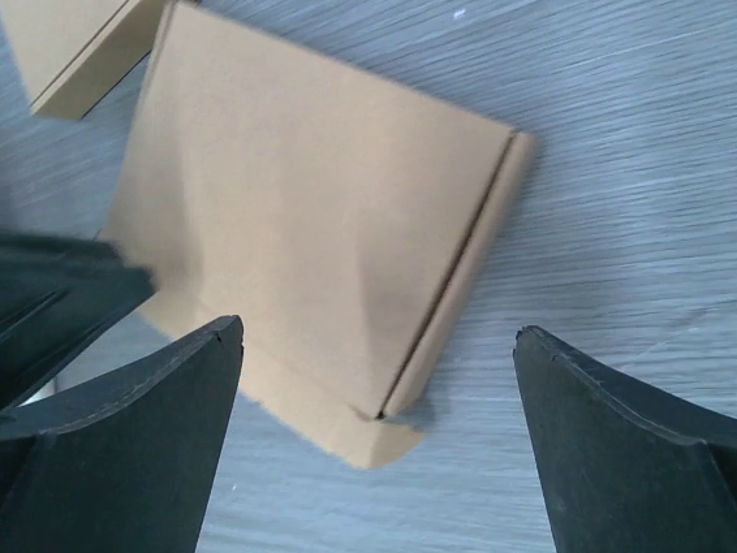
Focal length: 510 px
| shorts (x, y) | No shorts in this image. |
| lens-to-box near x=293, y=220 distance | 230 millimeters. |
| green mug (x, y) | No green mug in view. |
